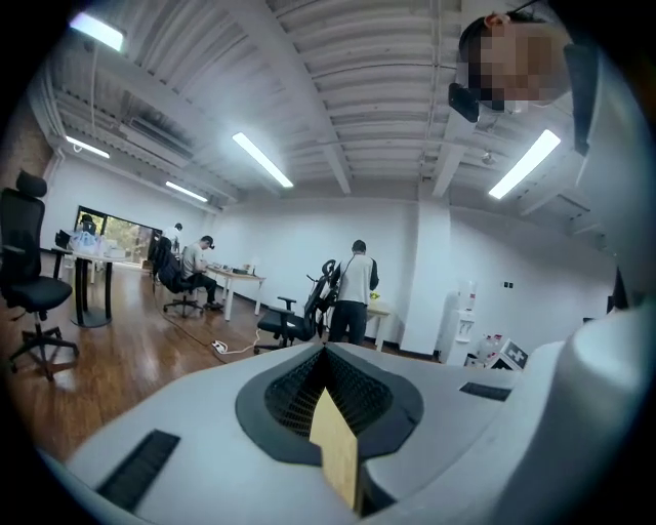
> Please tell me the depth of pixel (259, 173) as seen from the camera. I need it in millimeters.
2813
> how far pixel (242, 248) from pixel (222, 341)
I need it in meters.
2.821
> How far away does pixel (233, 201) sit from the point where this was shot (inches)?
169.5
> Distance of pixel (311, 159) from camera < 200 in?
Yes.
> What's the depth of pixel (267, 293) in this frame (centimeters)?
335.8
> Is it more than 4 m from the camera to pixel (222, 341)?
No.
